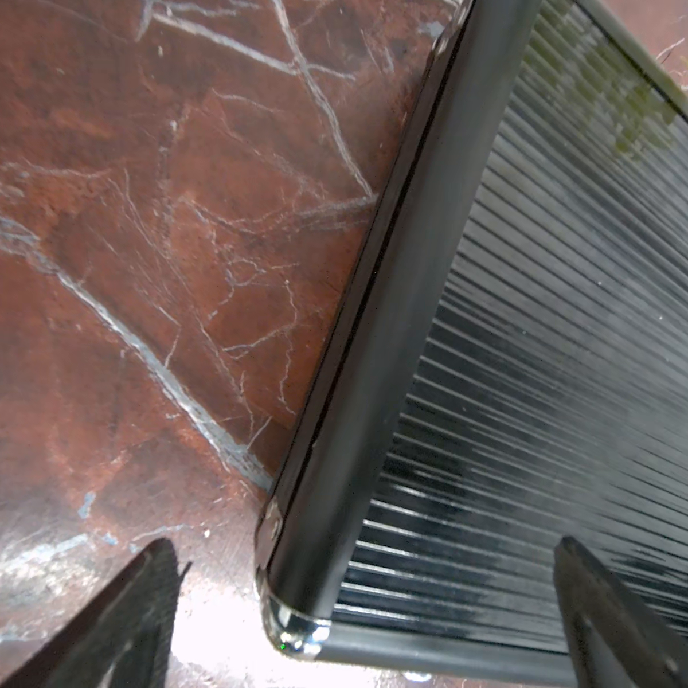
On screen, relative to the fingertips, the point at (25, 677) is lower.
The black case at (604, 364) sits 9.5cm from the gripper's fingertips.
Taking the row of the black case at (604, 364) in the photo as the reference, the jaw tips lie below it.
